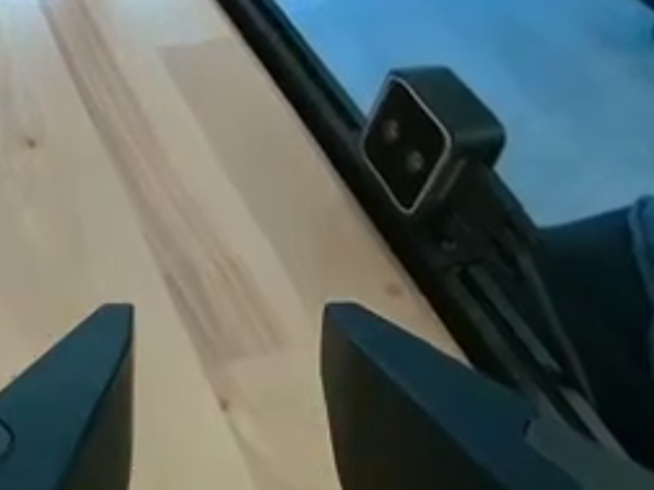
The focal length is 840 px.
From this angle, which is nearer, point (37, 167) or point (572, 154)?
point (37, 167)

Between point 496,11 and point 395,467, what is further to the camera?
point 496,11

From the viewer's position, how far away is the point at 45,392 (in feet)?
0.244

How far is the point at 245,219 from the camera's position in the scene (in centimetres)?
35.0

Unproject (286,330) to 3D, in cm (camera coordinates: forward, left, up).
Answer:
(31.8, 1.6, -3.1)

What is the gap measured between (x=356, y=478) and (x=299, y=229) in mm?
259

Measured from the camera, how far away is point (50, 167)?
34.1 centimetres

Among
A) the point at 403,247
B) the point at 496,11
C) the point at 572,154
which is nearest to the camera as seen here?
the point at 403,247

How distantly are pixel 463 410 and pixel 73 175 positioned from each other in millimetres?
290

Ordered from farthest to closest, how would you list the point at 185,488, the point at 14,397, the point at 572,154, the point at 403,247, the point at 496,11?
the point at 496,11 > the point at 572,154 > the point at 403,247 > the point at 185,488 > the point at 14,397

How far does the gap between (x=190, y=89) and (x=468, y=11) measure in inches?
75.43

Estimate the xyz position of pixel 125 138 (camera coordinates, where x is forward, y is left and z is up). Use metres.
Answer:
(0.363, 0.089, 0.047)

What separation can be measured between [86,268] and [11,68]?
12.7cm

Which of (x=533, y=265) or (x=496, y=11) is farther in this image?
(x=496, y=11)

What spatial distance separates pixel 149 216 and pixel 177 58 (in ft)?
0.361

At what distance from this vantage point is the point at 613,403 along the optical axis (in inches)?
12.97

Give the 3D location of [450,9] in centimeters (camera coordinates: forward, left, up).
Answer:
(217.9, -29.7, 59.4)

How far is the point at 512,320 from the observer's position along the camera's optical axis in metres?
0.340

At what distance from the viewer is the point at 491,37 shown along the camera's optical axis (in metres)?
2.133

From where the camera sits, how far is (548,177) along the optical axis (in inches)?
71.55

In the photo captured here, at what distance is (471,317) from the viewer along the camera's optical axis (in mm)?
336

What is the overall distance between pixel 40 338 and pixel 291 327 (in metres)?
0.092

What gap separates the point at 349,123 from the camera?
397 millimetres
